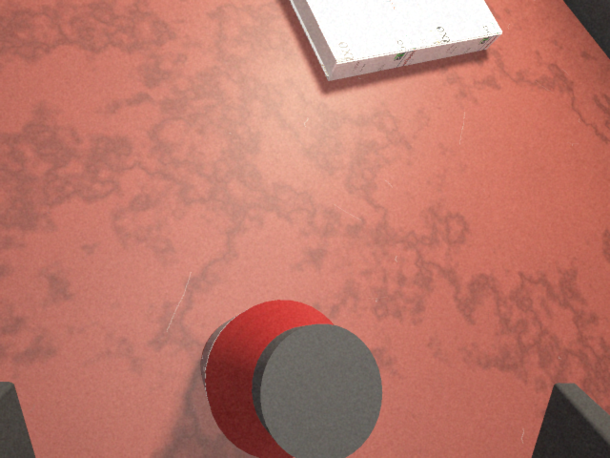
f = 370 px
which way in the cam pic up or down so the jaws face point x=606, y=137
up
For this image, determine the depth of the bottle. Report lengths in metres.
about 0.08 m
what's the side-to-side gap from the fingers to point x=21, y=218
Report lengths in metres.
left: 0.15 m
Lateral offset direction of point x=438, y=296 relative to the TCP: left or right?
right
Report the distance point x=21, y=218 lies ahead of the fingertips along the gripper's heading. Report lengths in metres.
about 0.14 m
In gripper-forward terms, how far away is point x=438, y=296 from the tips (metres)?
about 0.17 m
